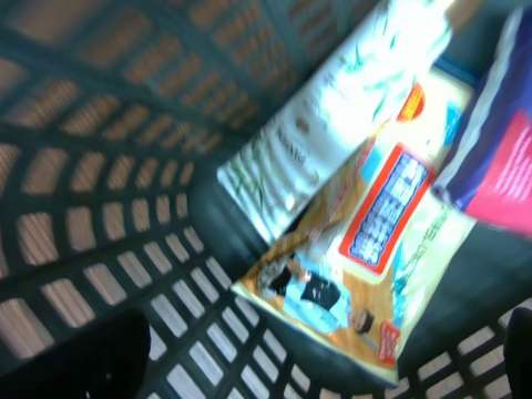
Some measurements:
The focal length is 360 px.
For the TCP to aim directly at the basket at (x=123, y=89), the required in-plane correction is 85 mm to the left and 48 mm up.
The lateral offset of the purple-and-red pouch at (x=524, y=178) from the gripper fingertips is 119 mm to the right.
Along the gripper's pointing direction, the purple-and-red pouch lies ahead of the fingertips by 123 mm.
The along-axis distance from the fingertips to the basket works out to 89 mm.
